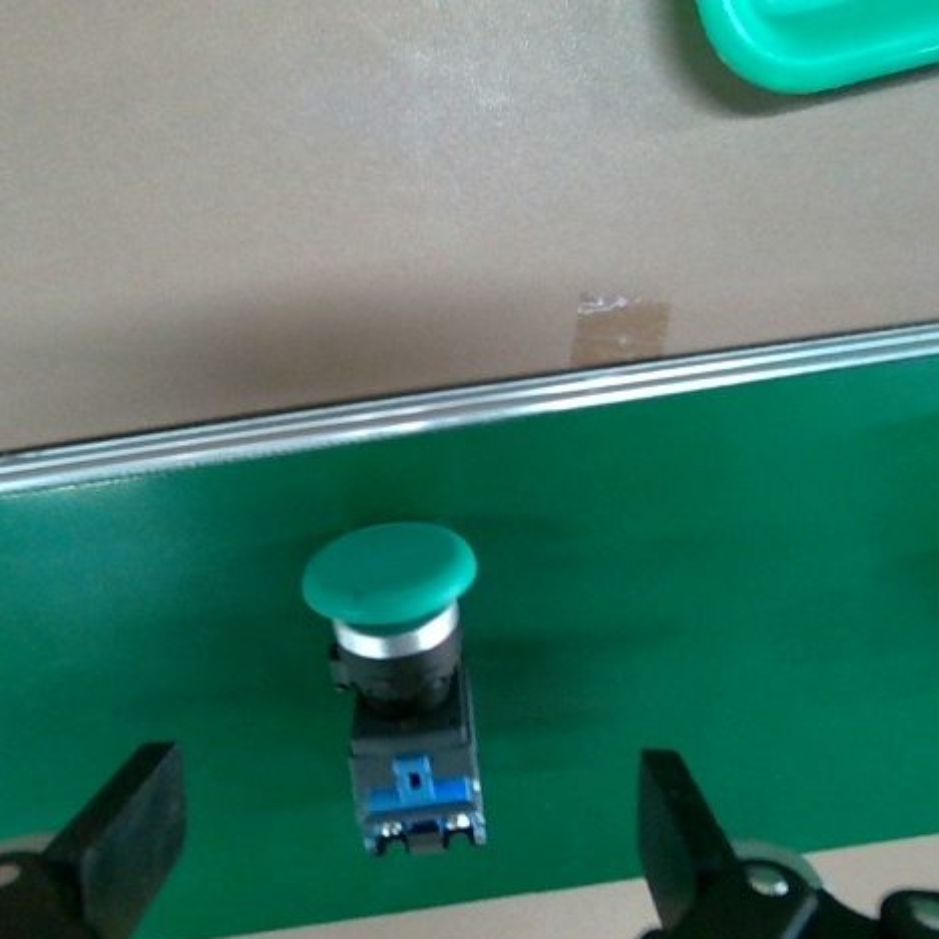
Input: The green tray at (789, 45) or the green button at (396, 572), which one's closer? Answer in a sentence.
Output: Comparing the green button at (396, 572) with the green tray at (789, 45), the nearer to the camera is the green button.
